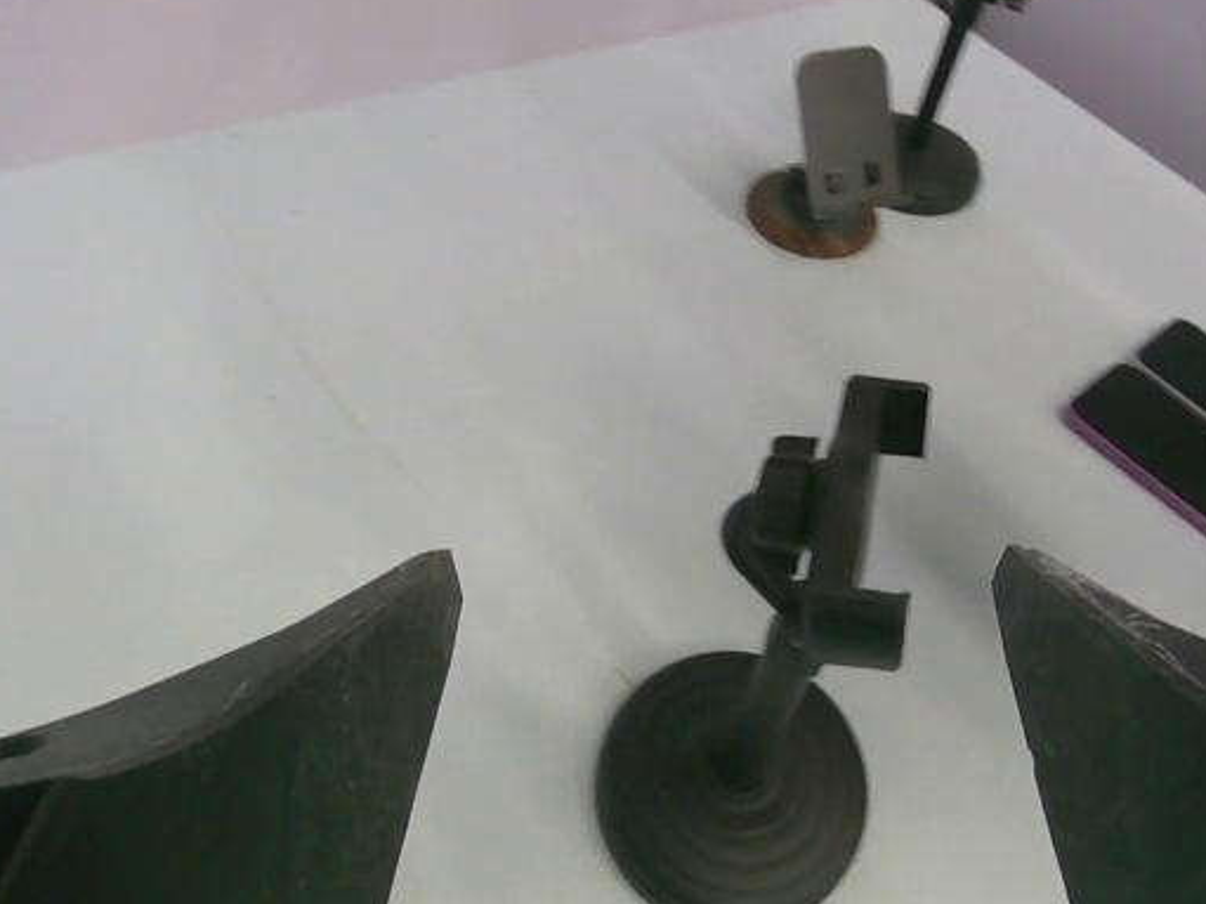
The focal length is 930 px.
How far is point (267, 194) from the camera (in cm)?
56.2
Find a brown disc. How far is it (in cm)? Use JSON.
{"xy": [772, 211], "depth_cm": 62.1}
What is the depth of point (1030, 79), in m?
0.828
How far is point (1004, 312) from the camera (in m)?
0.609
